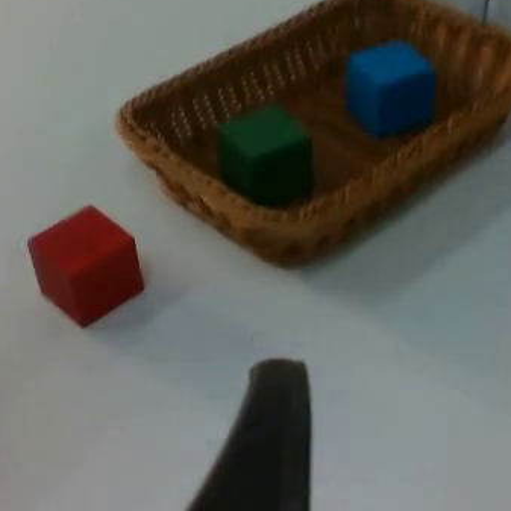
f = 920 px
farther from lens, the red cube or the basket ... The basket
the basket length estimate ... 11.3 inches
